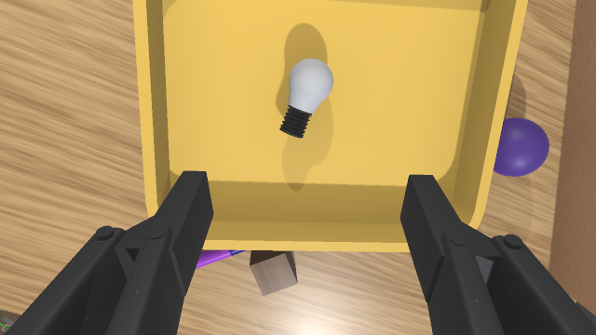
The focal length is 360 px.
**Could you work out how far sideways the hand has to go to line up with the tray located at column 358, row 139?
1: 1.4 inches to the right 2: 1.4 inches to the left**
1: 1.4 inches to the right

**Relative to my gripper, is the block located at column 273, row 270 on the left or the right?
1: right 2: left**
2: left

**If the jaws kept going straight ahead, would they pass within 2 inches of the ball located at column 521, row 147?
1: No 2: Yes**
1: No

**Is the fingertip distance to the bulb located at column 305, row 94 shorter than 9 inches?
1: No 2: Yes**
2: Yes

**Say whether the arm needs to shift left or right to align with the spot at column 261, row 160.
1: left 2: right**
1: left

